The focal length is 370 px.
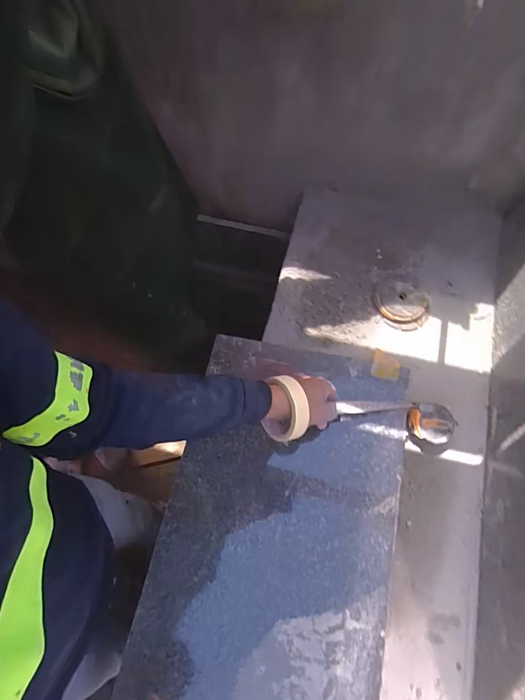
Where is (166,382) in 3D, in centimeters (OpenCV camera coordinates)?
(-11.5, 3.9, 44.0)

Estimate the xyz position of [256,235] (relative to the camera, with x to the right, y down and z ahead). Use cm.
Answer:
(-1.6, -32.6, 104.7)

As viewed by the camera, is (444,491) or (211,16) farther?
(444,491)

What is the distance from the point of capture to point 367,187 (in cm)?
81.7

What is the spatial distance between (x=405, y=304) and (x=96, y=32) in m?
0.639

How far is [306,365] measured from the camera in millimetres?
707

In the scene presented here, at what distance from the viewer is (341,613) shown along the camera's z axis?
1.831ft

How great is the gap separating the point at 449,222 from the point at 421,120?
0.222 metres

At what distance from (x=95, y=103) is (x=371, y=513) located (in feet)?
2.265

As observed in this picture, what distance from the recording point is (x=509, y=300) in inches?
27.66

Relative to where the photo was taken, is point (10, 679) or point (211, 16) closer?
point (10, 679)

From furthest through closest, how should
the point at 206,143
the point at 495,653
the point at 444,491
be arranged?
the point at 206,143, the point at 444,491, the point at 495,653

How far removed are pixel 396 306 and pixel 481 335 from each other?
0.574ft

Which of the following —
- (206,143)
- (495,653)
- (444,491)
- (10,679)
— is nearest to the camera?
(10,679)

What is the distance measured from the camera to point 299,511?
60.9cm

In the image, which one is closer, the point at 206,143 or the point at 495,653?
the point at 495,653

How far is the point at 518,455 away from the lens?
0.566 m

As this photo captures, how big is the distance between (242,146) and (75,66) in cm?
49.4

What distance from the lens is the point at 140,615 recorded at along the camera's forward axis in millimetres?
573

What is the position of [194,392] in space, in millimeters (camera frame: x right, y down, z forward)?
(-82, 51, 445)

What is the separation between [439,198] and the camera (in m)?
0.765

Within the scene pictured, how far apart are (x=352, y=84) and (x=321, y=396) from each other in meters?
0.557

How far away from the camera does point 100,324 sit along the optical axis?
0.951 m
